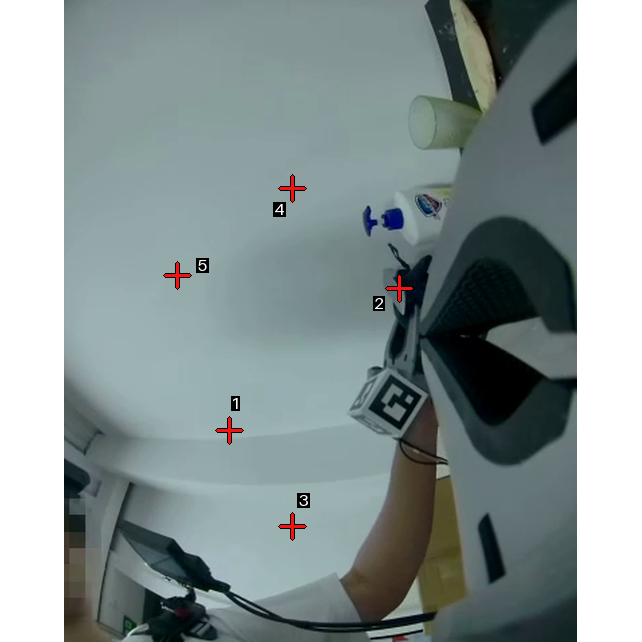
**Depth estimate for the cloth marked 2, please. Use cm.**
29.7 centimetres or so.

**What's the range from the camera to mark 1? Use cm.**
73.2 centimetres.

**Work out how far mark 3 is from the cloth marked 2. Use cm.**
My estimate is 113.3 centimetres.

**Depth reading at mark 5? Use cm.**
About 39.5 centimetres from the camera.

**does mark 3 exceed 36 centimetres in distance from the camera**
Yes.

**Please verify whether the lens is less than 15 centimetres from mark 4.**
No.

